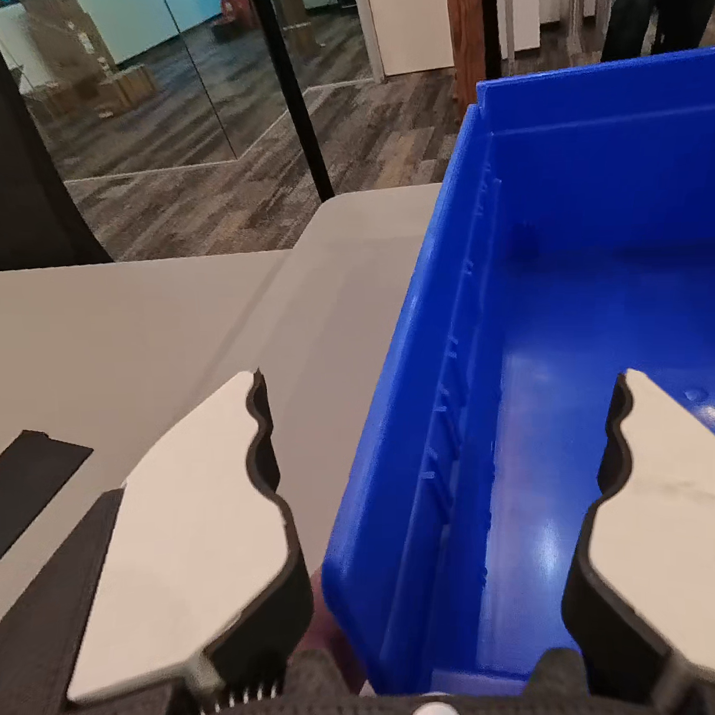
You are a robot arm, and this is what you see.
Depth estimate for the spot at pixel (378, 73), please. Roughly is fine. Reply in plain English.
The spot at pixel (378, 73) sits about 3.7m away.
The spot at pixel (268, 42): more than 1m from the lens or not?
Yep
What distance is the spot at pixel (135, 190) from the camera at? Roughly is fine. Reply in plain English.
It's roughly 3.1m from the lens.
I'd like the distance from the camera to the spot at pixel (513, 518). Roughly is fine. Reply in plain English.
Looks like 0.2m.
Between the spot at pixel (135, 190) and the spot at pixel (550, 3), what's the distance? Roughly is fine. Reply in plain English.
Looks like 3.1m.
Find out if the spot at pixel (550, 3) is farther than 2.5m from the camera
Yep
